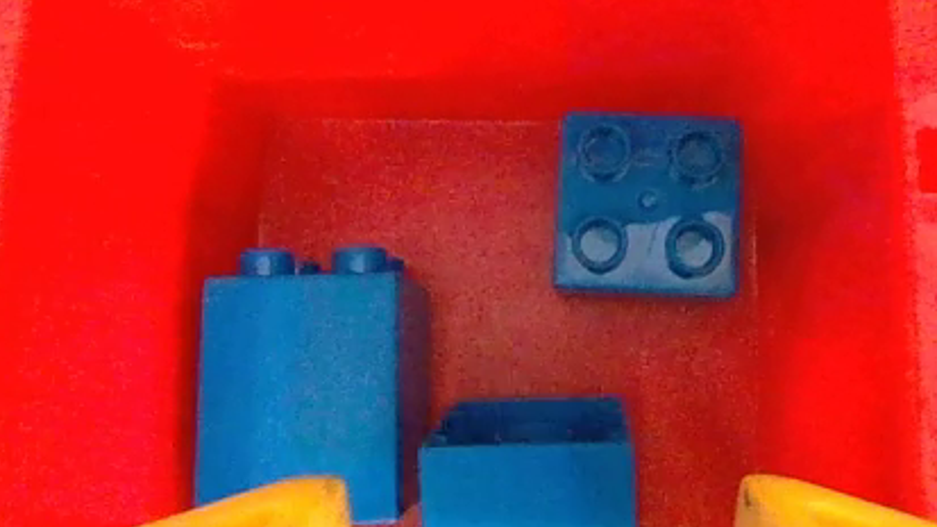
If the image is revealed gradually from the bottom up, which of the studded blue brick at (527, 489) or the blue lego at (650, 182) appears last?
The blue lego
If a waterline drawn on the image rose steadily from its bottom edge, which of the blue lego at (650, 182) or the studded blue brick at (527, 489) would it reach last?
The blue lego
